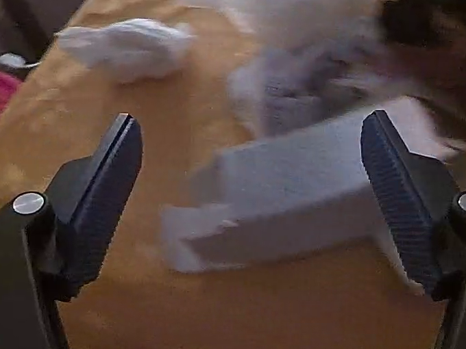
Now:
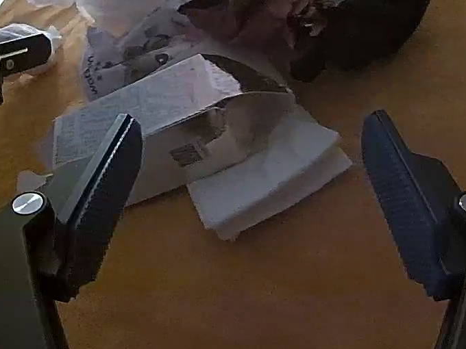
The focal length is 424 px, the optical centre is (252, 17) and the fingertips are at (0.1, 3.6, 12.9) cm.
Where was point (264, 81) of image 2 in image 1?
out of view
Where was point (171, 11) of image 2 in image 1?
[358, 38]
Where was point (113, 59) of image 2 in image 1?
[298, 87]
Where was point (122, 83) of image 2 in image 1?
[314, 118]
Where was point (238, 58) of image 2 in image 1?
[442, 103]
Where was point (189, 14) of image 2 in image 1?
[395, 48]
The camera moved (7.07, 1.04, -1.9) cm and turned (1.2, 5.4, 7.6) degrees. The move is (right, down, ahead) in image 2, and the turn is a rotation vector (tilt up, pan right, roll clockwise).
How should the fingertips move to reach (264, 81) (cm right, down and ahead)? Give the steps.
In image 1: out of view, so can't triangulate
Estimated depth ≈ 16.7 cm
Right of the camera = (x − centre x) × depth ÷ focal length = (264 − 252) × 16.7 ÷ 424 = 0.5 cm
Down from the camera = (y − centre y) × depth ÷ focal length = (81 − 17) × 16.7 ÷ 424 = 2.5 cm
From the fingertips = (right, down, depth) − fingertips = (0.5, 2.5, 16.7) − (0.1, 3.6, 12.9) = (0.4, -1.1, 3.8) cm
If I closed now, would that point be between the fingertips? no
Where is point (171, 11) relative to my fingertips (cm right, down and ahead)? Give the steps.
In image 1: (358, 38)
Lens distortion: small
Corrected for the turn = (358, 38) rotated by (-1.2, -5.4, -7.6) degrees = (319, 35)
Shift in x = 319 − 171 = 148 px
Pixels from centre = 319 − 252 = 67 px
Depth = (focal length × move right − pixels from centre × move ahead) ÷ shift = (424 × 7.07 − 67 × (-1.9)) ÷ 148 = (2997.68 − (-127.3)) ÷ 148 = 3124.98 ÷ 148 = 21.1 cm
Right of the camera = (x − centre x) × depth ÷ focal length = (171 − 252) × 21.1 ÷ 424 = -4.0 cm
Down from the camera = (y − centre y) × depth ÷ focal length = (11 − 17) × 21.1 ÷ 424 = -0.3 cm
From the fingertips = (right, down, depth) − fingertips = (-4.0, -0.3, 21.1) − (0.1, 3.6, 12.9) = (-4.1, -3.9, 8.2) cm
If I closed now, would that point be between the fingertips? no
